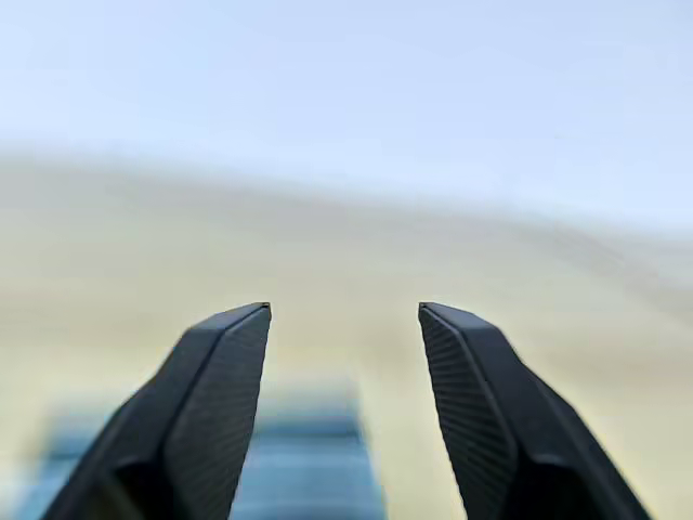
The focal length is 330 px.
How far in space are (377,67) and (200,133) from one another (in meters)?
0.334

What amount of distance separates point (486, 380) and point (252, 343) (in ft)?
0.190

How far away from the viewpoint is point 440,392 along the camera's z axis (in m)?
0.084

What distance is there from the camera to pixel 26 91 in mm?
546

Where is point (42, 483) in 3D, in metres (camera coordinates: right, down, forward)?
(-0.137, 0.091, 0.145)

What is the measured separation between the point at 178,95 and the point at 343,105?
28.6 cm

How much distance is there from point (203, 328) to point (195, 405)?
1.8 cm

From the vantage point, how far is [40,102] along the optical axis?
55.6cm

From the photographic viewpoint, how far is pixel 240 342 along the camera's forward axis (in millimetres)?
80

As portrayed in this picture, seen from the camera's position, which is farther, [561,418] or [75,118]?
[75,118]

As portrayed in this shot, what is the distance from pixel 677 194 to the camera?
69.0 centimetres

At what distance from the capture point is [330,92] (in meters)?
0.579

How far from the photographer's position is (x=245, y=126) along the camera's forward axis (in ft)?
1.955

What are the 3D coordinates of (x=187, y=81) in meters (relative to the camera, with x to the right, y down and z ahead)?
(-0.269, -0.339, 0.558)

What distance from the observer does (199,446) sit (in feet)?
0.199

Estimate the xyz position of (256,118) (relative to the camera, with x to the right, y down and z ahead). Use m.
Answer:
(-0.162, -0.292, 0.591)

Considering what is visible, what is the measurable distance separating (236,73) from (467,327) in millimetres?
640

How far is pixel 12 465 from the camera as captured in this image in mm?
150

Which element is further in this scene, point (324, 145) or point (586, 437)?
point (324, 145)
